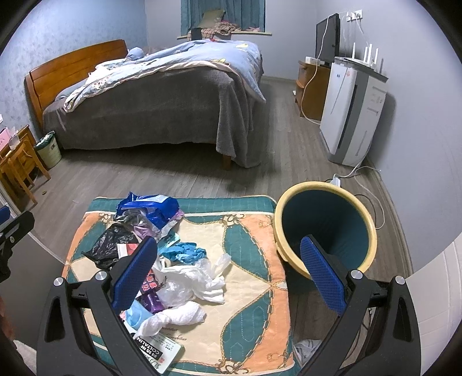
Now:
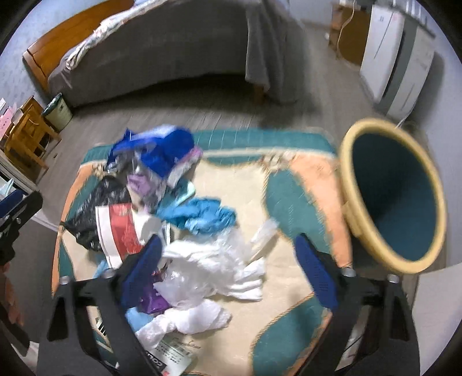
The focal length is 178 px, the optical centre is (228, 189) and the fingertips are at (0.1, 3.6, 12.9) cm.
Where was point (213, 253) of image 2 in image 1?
[193, 269]
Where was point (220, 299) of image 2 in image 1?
[198, 303]
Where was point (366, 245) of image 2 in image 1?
[292, 267]
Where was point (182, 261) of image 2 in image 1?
[175, 274]
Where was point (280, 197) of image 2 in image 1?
[233, 241]
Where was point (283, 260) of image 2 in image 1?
[236, 278]
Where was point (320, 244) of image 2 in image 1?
[260, 268]
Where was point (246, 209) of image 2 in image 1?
[212, 249]
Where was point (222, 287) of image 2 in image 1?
[199, 292]
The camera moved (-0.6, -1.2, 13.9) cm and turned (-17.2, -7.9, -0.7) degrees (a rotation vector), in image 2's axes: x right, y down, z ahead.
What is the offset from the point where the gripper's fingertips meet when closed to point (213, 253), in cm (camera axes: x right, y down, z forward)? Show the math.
In image 1: (193, 269)
Lens distortion: too large to triangulate
Depth ≈ 14.6 cm
Right of the camera ≈ -1.3 cm
Down from the camera ≈ 5.5 cm
Offset = (right, down, depth) - fingertips = (-1.3, 5.5, 14.6) - (0.1, 3.6, 12.9) = (-1.4, 1.9, 1.7) cm
Is that point where the fingertips would close? no
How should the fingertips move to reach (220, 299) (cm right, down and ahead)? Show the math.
In image 1: (198, 303)
Lens distortion: too large to triangulate
Depth ≈ 17.4 cm
Right of the camera ≈ -0.9 cm
Down from the camera ≈ 12.4 cm
Offset = (right, down, depth) - fingertips = (-0.9, 12.4, 17.4) - (0.1, 3.6, 12.9) = (-1.0, 8.8, 4.5) cm
Is that point where the fingertips would close? no
